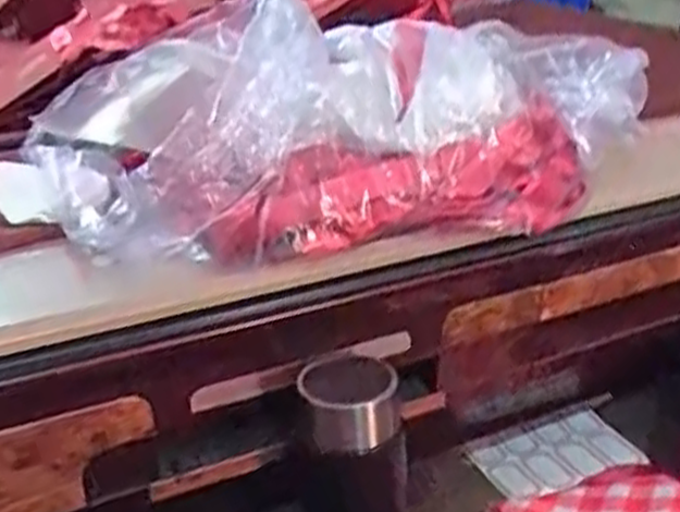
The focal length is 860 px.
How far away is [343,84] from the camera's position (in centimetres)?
50.2

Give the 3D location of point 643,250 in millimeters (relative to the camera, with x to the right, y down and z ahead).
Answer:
(216, -4, 614)

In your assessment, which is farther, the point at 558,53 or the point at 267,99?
the point at 558,53

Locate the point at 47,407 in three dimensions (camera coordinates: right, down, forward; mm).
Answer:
(-154, 80, 450)

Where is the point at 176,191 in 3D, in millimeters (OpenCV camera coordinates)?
(-90, -36, 477)

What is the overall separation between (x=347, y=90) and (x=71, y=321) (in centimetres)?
20.1

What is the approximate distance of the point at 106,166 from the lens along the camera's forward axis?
0.534 m

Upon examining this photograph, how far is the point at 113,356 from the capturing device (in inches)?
18.03

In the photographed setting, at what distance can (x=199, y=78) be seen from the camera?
47.4 centimetres

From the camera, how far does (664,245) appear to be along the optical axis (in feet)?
2.040

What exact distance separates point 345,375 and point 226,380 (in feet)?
0.248

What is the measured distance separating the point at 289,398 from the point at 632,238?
26.7 centimetres

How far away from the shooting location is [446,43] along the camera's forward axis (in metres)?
0.518

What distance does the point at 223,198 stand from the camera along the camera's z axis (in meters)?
0.476

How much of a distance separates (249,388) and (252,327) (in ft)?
0.127

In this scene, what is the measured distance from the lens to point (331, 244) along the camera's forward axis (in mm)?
500

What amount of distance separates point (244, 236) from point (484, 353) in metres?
0.197

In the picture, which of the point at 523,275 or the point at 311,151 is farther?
the point at 523,275

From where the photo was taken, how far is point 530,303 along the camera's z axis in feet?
1.909

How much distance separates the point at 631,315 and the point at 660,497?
13.2 centimetres
